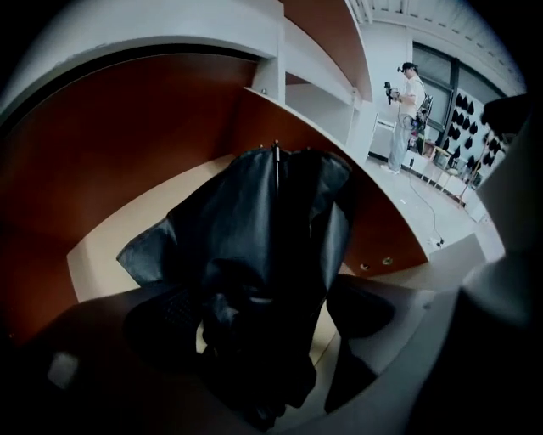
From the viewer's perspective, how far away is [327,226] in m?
0.074

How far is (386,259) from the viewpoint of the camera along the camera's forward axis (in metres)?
0.104

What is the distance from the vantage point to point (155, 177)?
12.0 centimetres

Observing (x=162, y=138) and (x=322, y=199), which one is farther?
(x=162, y=138)

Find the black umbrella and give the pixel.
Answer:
[272, 247]

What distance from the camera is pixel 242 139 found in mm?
151

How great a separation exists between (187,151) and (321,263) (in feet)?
0.603

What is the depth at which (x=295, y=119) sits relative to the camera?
9.6cm

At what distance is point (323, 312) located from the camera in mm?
127

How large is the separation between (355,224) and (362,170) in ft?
0.174

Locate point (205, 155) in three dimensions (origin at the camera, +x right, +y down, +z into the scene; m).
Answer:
(-0.089, -0.083, 0.157)

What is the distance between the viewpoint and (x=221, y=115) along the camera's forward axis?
12.8cm

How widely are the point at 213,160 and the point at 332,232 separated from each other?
178 mm

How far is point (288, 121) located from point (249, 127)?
0.179 ft

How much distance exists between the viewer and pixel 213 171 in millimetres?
158

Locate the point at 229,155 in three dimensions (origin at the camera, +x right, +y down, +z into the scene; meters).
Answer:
(-0.061, -0.091, 0.178)

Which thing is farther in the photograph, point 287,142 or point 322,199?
point 287,142

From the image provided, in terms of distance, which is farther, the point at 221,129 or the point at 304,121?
the point at 221,129
